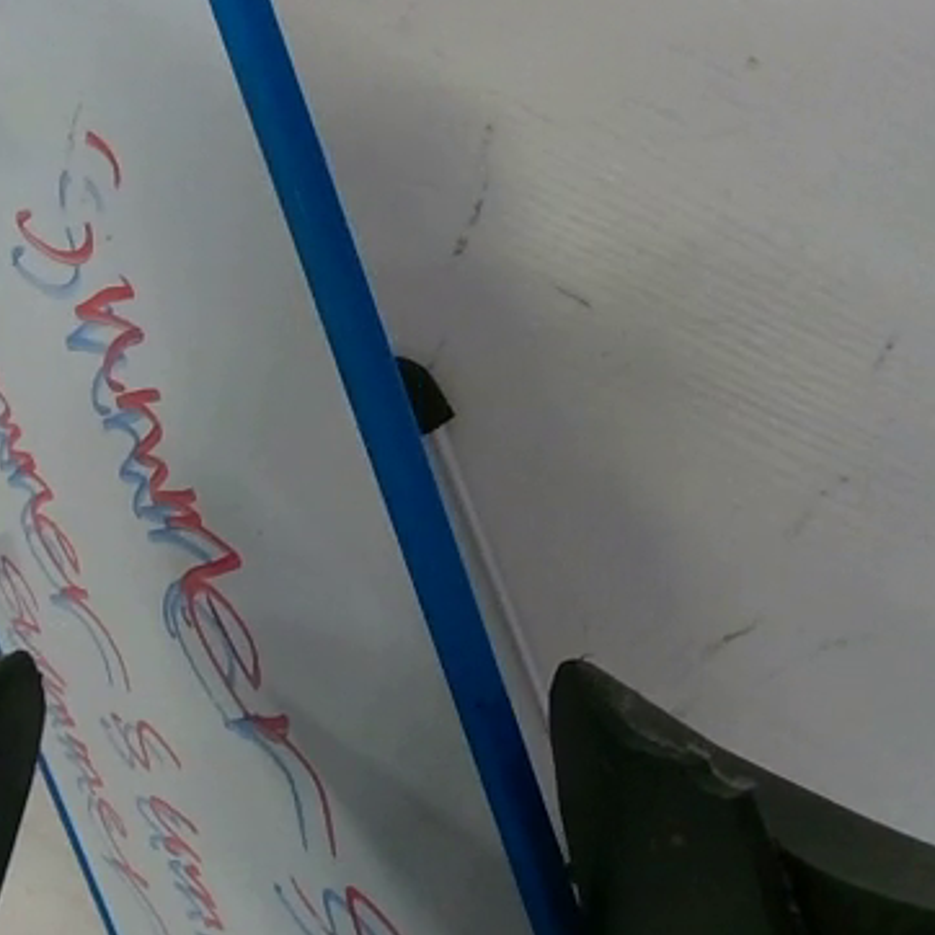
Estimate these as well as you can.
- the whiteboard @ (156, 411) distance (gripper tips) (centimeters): 5.0
